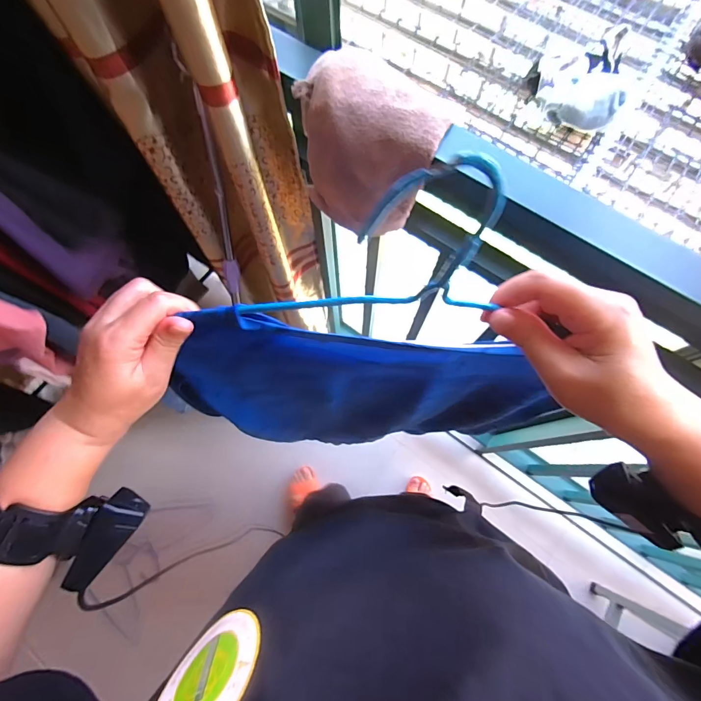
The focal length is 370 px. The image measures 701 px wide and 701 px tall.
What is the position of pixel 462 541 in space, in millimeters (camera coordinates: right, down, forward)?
(92, 158, 308)

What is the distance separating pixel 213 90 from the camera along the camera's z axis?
16.08 inches

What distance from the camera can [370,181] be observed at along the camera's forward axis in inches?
17.21

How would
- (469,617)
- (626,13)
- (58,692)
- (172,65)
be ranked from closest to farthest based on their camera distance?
(469,617), (58,692), (172,65), (626,13)

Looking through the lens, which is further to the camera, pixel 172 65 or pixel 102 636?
pixel 102 636

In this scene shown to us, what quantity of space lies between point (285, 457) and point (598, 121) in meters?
1.276

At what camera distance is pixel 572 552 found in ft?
4.145

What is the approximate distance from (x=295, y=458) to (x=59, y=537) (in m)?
1.162

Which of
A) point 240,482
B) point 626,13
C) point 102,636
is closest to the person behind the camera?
point 626,13

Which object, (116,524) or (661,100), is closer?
(116,524)

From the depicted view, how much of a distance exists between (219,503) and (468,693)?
1.364m

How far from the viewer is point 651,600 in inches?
42.23

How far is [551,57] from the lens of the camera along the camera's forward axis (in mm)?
520

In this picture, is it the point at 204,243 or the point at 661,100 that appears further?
the point at 204,243

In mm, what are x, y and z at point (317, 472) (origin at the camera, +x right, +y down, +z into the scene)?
(-121, 456, 1389)

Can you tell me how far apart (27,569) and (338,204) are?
45.3 centimetres

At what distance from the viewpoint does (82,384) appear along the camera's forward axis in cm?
25.8

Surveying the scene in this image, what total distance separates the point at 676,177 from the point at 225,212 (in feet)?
2.241

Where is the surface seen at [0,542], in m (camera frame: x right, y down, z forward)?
(-0.219, 0.120, 0.234)

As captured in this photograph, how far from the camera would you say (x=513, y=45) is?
0.575 meters

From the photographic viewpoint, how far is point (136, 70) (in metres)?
0.442

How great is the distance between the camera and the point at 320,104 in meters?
0.410

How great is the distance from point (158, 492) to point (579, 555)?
1.454 m
